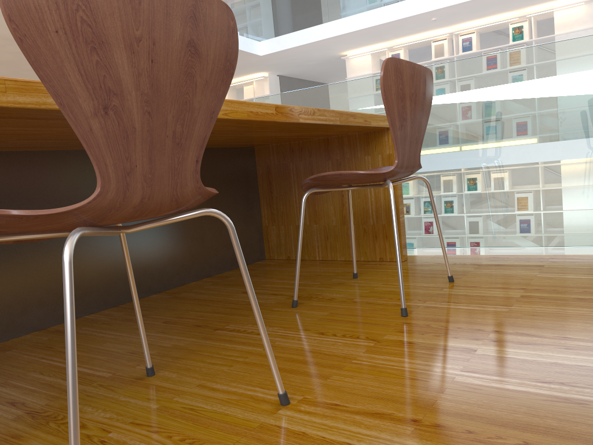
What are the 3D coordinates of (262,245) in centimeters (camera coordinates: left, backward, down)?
(17, -253, 11)

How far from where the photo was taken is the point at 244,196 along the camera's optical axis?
243 centimetres

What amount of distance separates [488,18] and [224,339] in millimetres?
7380

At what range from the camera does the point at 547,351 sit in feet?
3.44

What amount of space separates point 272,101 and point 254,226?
0.62 meters

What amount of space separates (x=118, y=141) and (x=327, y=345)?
733mm

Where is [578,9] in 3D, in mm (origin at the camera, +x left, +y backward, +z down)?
(-3722, -6770, -2805)

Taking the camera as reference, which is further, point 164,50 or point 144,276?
point 144,276

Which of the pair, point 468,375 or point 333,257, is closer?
point 468,375

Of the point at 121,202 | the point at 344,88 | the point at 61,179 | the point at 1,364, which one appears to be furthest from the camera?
the point at 344,88

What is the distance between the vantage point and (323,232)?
2.35m

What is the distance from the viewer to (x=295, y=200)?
7.90ft

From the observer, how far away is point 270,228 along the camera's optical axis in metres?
2.51

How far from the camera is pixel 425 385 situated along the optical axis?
0.95 meters

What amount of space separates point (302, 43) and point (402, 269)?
6.47 m

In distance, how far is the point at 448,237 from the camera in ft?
7.13

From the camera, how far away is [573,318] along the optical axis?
1.23 metres

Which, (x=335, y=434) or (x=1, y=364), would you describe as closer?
(x=335, y=434)

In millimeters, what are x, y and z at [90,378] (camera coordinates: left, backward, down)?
(459, -1145, 347)

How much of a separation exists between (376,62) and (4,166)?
7858mm

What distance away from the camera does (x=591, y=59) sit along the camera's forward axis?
6.04ft

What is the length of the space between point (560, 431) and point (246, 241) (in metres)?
1.81

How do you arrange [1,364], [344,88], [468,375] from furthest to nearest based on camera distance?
[344,88] → [1,364] → [468,375]
